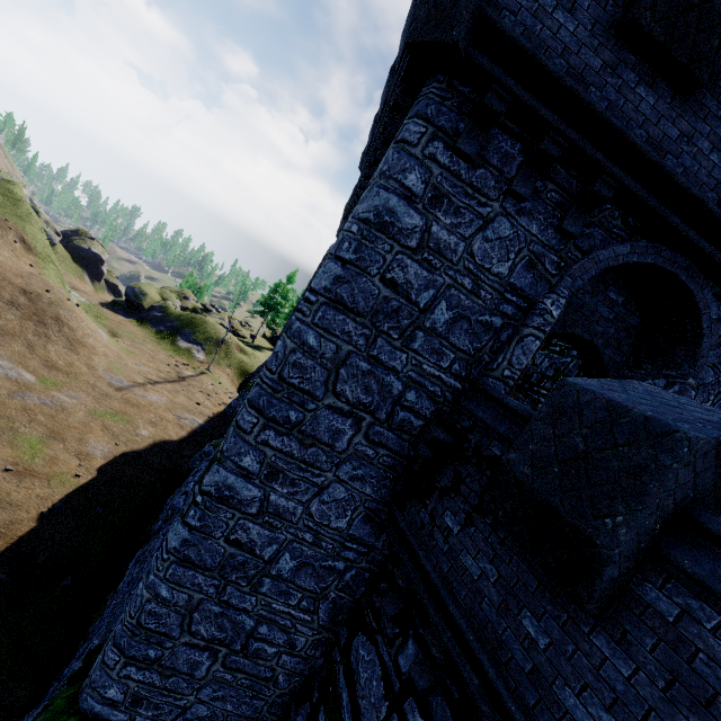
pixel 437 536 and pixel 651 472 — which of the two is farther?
pixel 437 536

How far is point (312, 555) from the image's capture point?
6.23 meters

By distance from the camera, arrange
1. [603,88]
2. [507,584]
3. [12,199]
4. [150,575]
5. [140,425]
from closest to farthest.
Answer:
1. [507,584]
2. [603,88]
3. [150,575]
4. [140,425]
5. [12,199]

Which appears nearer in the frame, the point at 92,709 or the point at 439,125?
the point at 439,125

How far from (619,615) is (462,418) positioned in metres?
2.90

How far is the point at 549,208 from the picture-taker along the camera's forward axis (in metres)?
5.50

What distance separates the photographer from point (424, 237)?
538cm

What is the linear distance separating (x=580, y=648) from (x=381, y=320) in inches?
169

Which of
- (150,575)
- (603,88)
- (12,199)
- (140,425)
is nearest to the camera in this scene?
(603,88)

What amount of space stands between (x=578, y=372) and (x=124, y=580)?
14240 millimetres

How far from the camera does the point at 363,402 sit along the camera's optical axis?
228 inches

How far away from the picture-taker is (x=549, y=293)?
225 inches

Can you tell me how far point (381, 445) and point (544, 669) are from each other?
3.28m

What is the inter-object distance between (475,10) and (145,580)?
9.73 metres

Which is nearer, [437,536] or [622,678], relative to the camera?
[622,678]

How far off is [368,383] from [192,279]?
259 ft

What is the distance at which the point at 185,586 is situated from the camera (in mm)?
6074

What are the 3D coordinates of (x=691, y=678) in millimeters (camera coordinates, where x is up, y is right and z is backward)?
(-2385, 2477, -2701)

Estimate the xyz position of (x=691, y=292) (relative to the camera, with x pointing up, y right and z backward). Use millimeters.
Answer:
(1134, 5503, -6000)

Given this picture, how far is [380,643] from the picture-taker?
18.7ft

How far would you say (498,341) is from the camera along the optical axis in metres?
5.84

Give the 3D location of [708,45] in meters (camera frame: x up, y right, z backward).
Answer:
(3.90, 4.31, -4.47)

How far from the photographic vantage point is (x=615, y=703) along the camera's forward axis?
2965 mm
